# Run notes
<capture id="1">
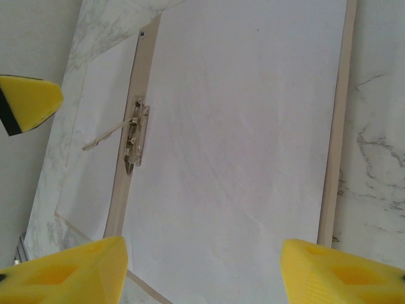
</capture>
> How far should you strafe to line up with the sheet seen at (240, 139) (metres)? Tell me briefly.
Something like 0.027 m right.
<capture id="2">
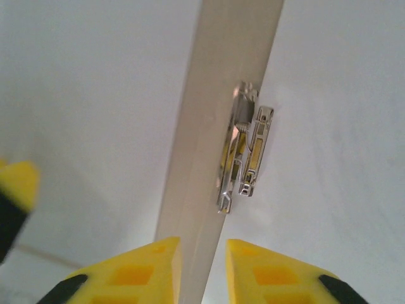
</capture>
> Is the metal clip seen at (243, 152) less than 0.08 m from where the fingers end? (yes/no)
No
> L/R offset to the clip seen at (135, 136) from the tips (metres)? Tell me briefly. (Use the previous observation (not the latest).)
Close to 0.082 m left.
